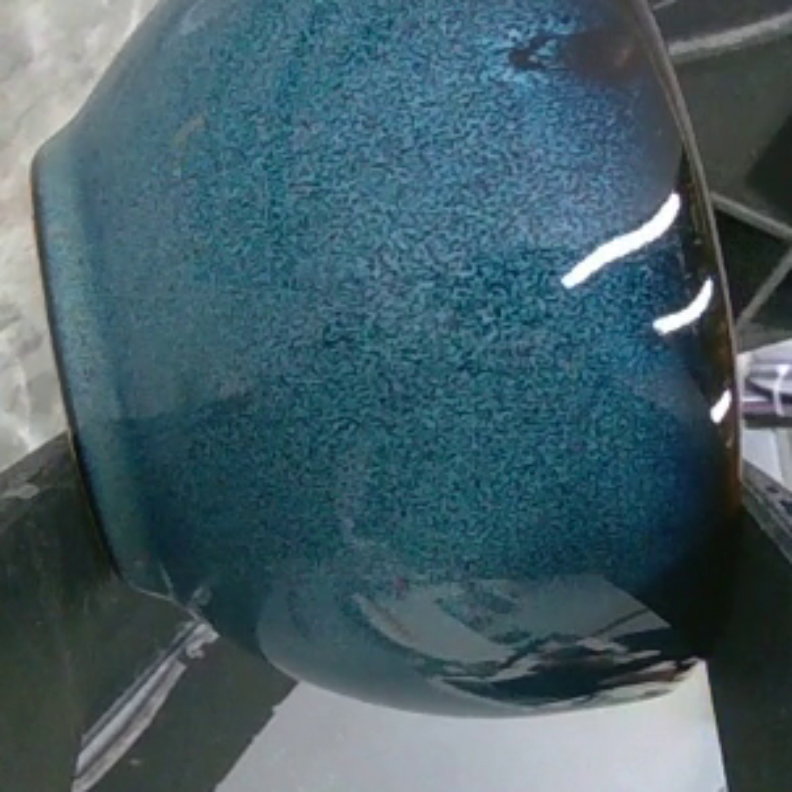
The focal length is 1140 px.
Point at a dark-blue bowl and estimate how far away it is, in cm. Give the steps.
Pixel: (378, 221)
Edges: (61, 367), (710, 242)
Size in pixels = sqrt((710 - 61)**2 + (367 - 242)**2) = 661 px
Actual size ~ 6.9 cm
Distance = focal length * actual size / size in pixels = 1140 * 6.9 / 661 = 11.9 cm
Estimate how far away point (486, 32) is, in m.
0.11
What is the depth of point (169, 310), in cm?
11.4
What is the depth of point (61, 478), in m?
0.12
